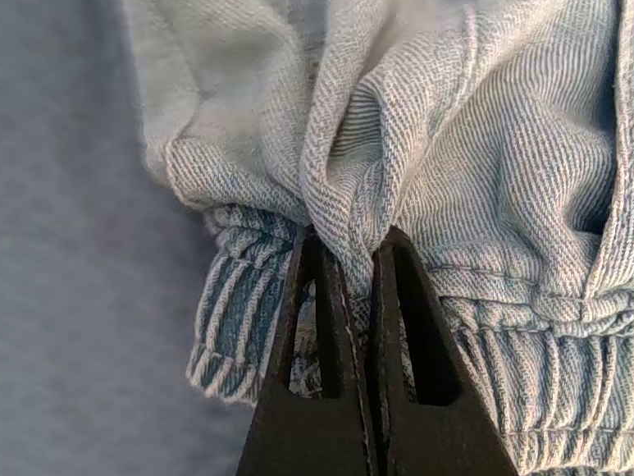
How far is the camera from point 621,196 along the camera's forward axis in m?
0.125

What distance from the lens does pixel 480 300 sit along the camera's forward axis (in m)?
0.131

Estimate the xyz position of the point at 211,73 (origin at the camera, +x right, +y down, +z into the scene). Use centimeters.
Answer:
(-2.8, -4.4, 14.3)

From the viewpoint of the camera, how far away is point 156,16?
141 mm

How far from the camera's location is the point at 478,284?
0.424ft

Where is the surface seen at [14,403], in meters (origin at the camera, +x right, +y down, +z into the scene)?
(-0.089, 0.049, 0.153)

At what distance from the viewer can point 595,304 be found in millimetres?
129

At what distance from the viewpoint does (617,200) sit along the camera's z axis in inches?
4.92

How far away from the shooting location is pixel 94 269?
6.21 inches

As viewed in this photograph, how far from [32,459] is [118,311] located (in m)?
0.052

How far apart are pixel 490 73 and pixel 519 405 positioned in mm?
82

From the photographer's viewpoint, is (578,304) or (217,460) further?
(217,460)

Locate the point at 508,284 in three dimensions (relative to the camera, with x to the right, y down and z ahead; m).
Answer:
(0.047, 0.011, 0.130)

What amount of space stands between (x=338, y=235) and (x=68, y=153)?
88 millimetres

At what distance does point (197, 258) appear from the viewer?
0.168 metres

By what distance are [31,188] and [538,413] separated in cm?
15.0

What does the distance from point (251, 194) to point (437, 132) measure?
4.7 centimetres

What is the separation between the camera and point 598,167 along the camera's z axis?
128 mm

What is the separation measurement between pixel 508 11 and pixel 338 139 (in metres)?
0.054

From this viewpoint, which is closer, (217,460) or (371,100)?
(371,100)
